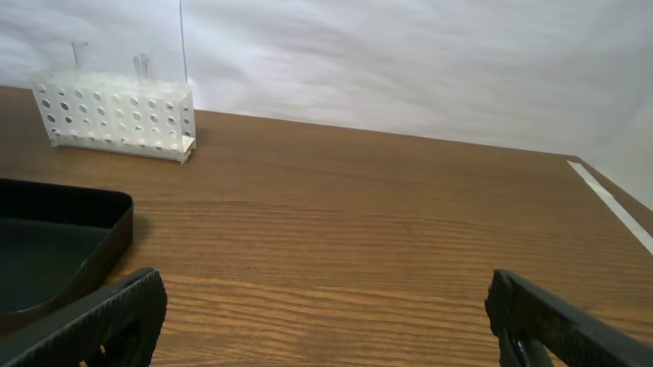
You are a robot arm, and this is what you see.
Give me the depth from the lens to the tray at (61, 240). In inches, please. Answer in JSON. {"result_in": 12.3}
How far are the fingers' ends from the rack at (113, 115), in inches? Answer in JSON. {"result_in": 17.0}
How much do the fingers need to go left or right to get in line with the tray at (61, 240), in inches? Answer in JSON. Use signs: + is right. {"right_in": -9.9}
